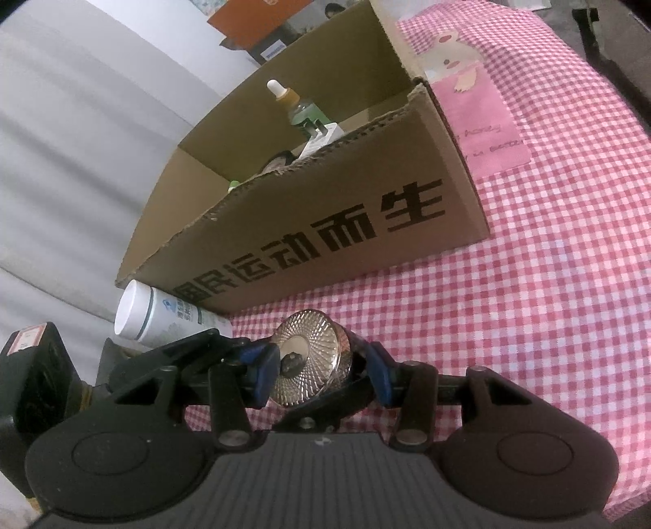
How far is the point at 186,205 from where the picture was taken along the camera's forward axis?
331 millimetres

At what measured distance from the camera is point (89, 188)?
2.954 feet

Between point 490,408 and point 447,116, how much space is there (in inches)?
9.45

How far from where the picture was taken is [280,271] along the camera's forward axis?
20.6 centimetres

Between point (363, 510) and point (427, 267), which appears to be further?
point (427, 267)

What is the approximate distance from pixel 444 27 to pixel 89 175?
1.254 meters

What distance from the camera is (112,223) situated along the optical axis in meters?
0.994

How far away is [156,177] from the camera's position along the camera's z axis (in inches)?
44.33

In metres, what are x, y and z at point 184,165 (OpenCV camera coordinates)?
(-0.177, -0.141, 0.341)

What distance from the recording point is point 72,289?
819 mm

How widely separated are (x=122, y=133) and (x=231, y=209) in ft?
4.201

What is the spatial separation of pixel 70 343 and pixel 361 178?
1.173 m

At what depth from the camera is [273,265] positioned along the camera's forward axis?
199 millimetres

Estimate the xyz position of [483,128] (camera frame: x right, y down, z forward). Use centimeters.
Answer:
(12.5, -11.5, 19.4)

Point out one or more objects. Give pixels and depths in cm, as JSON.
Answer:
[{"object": "checked cloth", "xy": [529, 285], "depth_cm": 14.0}, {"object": "white bottle", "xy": [159, 320], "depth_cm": 21.7}, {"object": "round gold jar", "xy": [311, 358], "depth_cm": 13.2}, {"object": "cardboard box", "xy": [326, 228], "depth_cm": 16.2}]

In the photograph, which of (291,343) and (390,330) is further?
(390,330)

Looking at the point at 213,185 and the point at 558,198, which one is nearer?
the point at 558,198

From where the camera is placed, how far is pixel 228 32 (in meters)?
0.759
